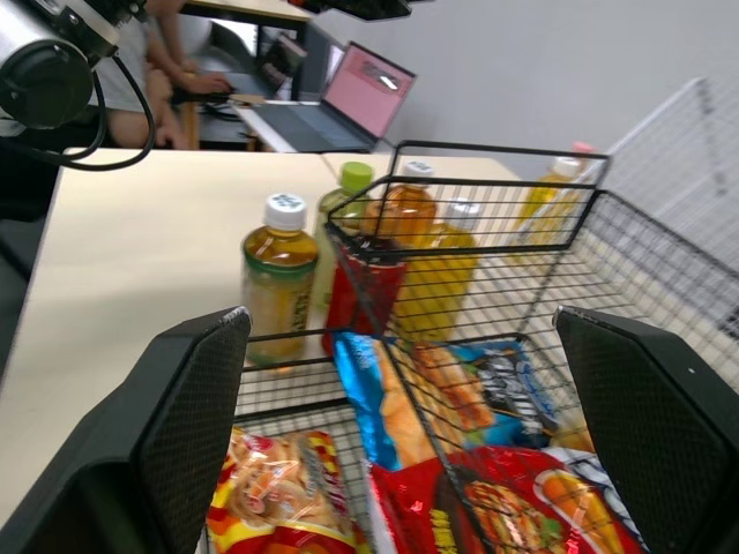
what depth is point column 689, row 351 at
7.2 centimeters.

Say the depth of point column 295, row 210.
31.8 centimeters.

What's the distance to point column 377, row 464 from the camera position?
25.7 centimeters.

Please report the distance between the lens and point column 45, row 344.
36.6 centimeters.

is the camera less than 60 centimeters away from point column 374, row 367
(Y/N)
Y.

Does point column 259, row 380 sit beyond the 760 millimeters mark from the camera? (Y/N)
N.

